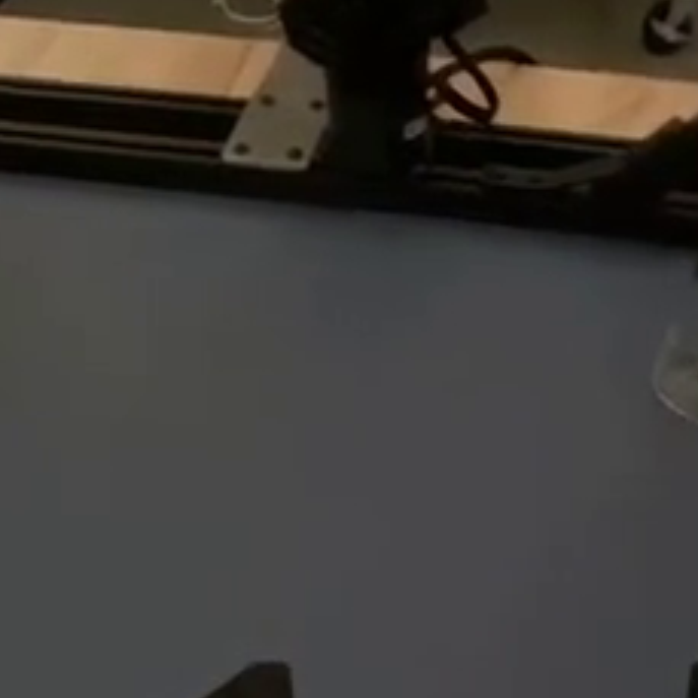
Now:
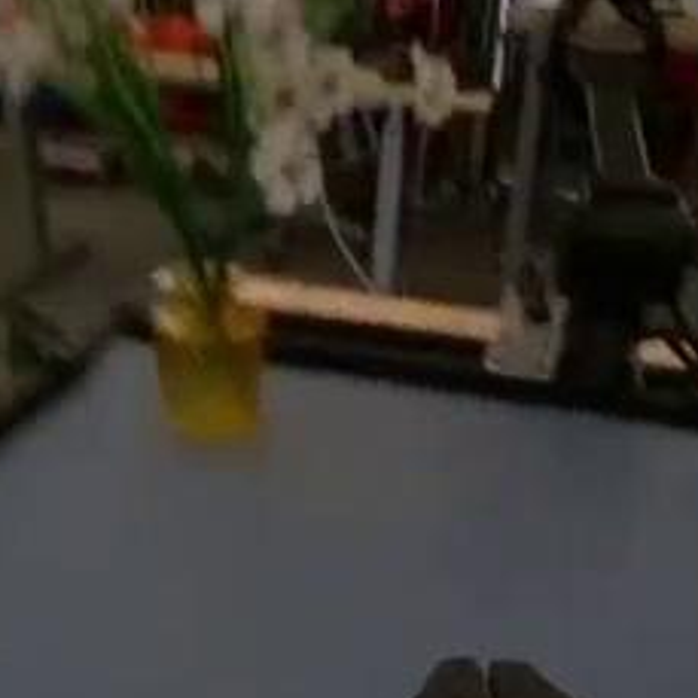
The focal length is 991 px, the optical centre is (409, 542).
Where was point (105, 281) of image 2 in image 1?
out of view
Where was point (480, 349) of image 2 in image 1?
[231, 122]
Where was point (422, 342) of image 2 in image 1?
[164, 112]
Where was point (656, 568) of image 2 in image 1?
[376, 475]
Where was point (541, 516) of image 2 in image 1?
[250, 398]
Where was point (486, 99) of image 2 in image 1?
out of view
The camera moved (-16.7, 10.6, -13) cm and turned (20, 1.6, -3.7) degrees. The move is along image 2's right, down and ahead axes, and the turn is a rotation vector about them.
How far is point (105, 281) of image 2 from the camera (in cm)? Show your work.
In image 1: out of view, so can't triangulate
Estimated depth ≈ 334.3 cm
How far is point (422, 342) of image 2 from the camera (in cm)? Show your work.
In image 1: (164, 112)
Lens distortion: small
Corrected for the turn = (164, 112) rotated by (-20, -1.6, 3.7) degrees = (172, 466)
Disparity in x = 172 - 422 = -250 px
Pixels from centre = 172 - 409 = -237 px
Depth = (focal length × move right - pixels from centre × move ahead) / disparity = (991 × (-16.7) - (-237) × (-13)) / (-250) = (-16549.7 - 3081) / (-250) = -19630.7 / (-250) = 78.5 cm
